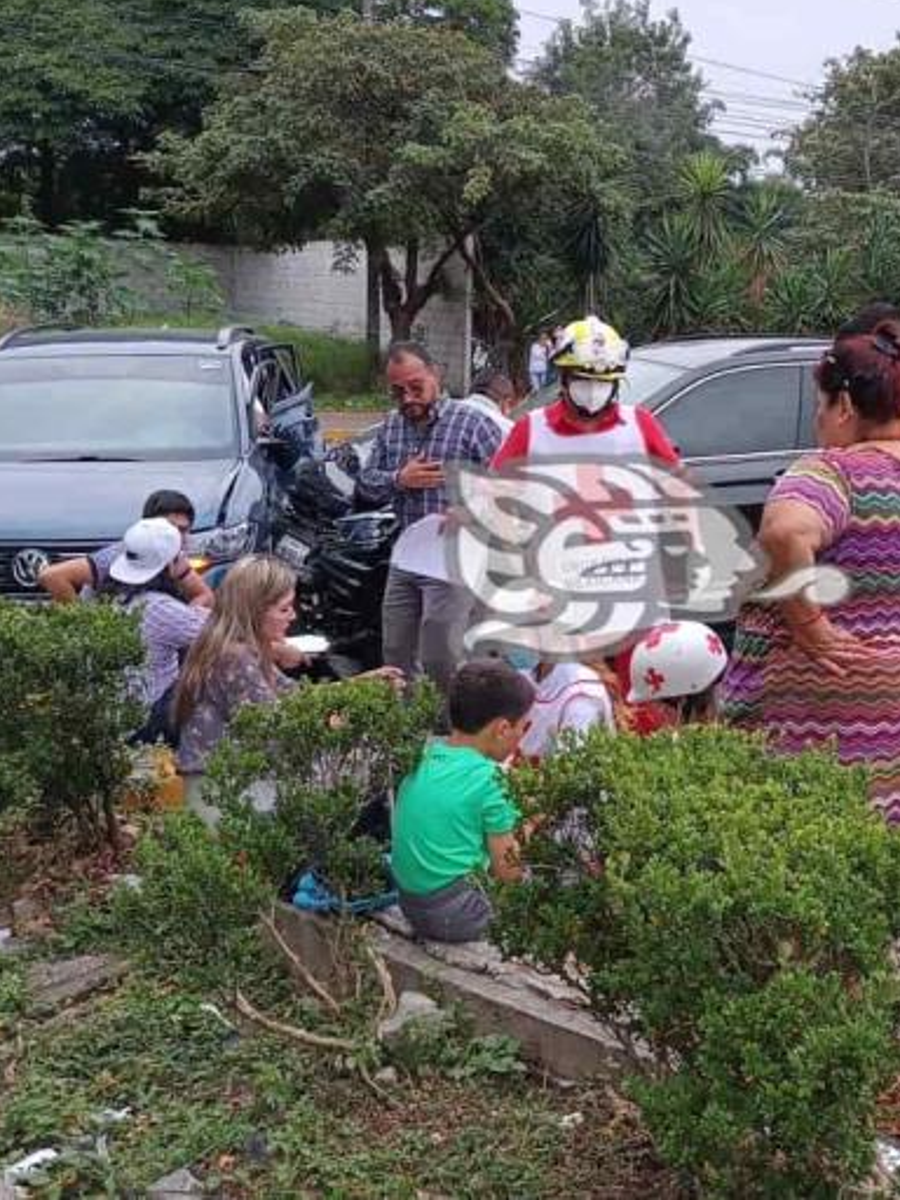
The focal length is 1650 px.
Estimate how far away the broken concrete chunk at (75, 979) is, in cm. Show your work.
Edges: (27, 991), (123, 970)
Actual size ≈ 25.5 cm
Apparent size = √((123 - 27)² + (991 - 970)²) = 98 px
Depth = focal length × actual size / apparent size = 1650 × 25.5 / 98 = 429.3 cm
